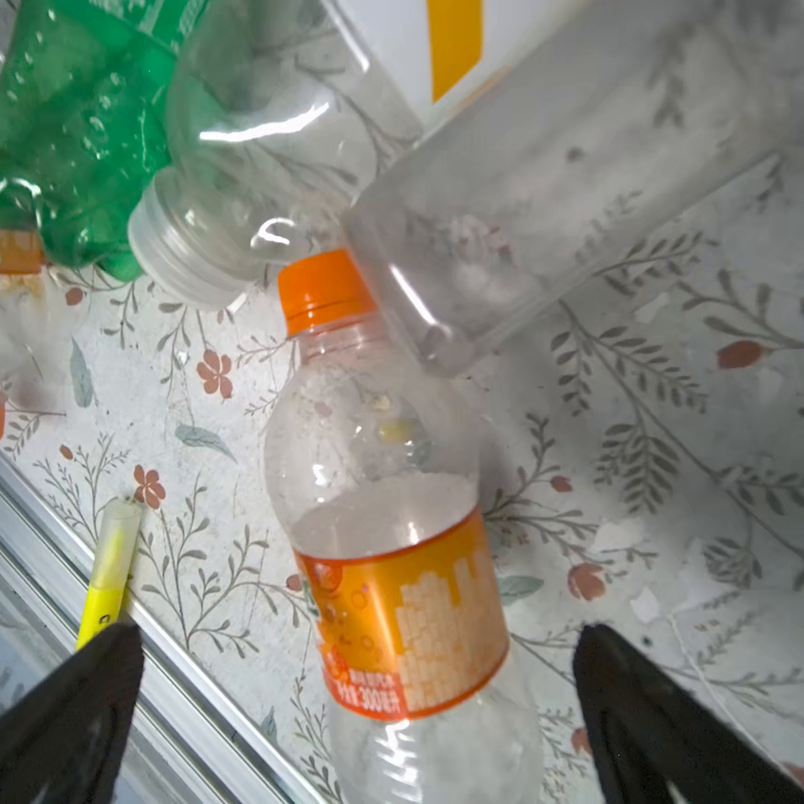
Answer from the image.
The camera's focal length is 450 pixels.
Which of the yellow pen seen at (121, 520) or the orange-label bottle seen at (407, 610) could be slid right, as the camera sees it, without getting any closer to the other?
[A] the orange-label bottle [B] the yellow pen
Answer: [A]
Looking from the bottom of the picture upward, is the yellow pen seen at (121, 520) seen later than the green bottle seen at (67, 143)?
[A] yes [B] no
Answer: [B]
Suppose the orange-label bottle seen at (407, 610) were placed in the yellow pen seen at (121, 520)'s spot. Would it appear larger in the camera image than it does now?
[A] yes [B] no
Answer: [B]
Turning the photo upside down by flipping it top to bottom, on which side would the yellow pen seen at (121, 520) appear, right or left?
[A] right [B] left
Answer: [B]
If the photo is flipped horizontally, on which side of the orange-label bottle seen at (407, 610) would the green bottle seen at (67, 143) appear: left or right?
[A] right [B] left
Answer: [A]
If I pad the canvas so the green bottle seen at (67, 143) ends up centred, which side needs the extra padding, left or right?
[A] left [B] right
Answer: [A]
